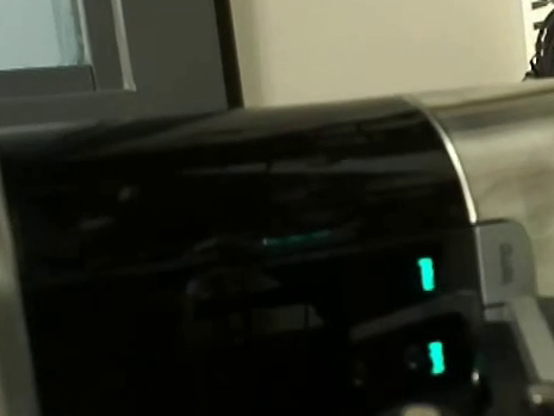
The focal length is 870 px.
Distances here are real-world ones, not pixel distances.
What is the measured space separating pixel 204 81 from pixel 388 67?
0.12 meters

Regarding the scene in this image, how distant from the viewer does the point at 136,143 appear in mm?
165

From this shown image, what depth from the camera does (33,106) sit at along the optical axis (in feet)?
1.71

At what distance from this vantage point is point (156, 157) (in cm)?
16.4

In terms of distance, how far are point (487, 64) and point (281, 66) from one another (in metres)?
0.15

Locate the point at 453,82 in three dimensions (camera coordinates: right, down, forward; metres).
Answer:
(0.121, -0.086, 0.594)

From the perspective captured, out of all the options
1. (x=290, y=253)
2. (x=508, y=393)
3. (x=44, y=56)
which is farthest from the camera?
(x=44, y=56)

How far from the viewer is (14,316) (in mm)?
149

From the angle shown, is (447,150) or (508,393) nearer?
(508,393)

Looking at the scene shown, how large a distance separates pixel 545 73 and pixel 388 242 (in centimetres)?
43.3

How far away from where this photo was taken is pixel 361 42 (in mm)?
581

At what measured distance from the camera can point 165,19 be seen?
0.54 m

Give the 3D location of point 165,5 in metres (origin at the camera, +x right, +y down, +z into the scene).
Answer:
(-0.064, -0.120, 0.542)

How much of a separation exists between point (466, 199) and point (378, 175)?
1.9cm

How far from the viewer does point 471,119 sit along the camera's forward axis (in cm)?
18.6

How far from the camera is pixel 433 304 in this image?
0.17 metres

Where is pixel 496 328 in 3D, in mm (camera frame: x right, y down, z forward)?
(42, 23, 161)

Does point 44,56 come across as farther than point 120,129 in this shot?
Yes

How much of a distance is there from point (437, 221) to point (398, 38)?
43.2 centimetres

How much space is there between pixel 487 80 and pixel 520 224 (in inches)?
17.39

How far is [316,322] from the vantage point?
0.540 ft

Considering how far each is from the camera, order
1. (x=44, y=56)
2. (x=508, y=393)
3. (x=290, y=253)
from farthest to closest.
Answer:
1. (x=44, y=56)
2. (x=290, y=253)
3. (x=508, y=393)
